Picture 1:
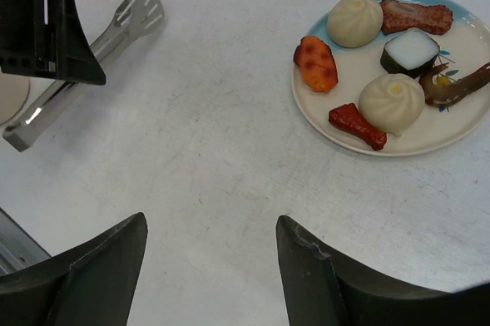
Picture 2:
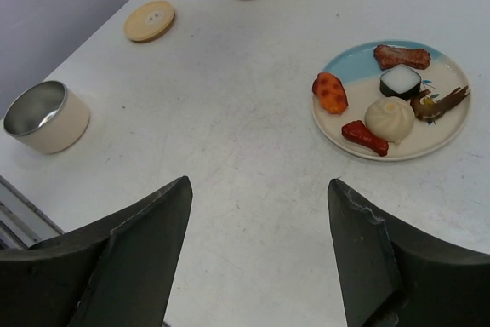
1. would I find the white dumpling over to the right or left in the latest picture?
right
